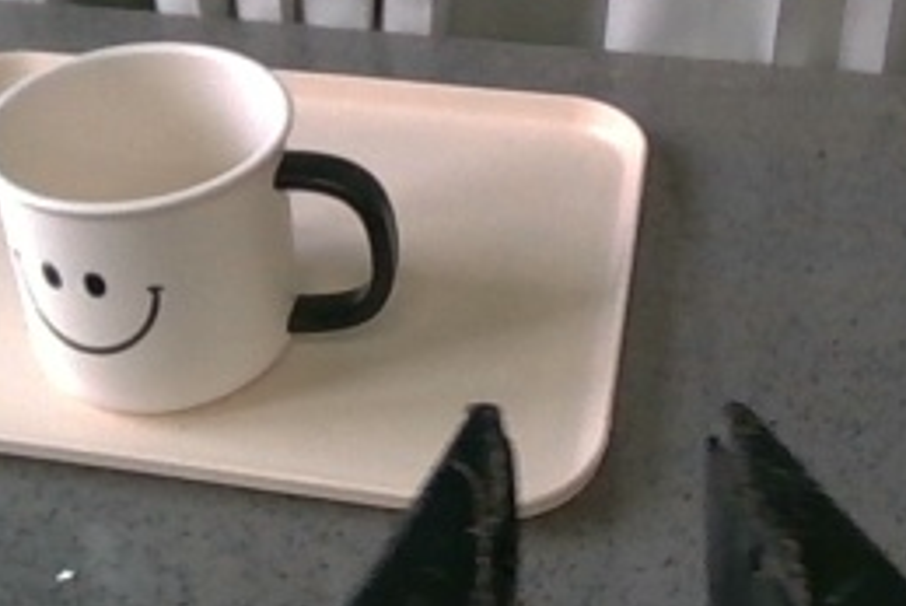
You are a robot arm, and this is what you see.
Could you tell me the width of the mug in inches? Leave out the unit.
4.2

